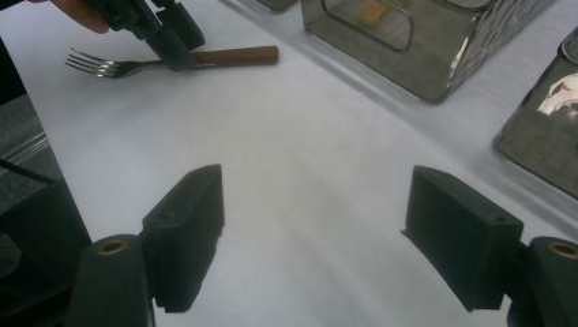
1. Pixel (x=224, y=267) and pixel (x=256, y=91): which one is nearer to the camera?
pixel (x=224, y=267)
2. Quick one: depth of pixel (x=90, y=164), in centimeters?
23.4 cm
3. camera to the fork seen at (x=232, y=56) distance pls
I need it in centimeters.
26.7 cm
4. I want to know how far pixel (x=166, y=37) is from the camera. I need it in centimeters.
24.0 cm
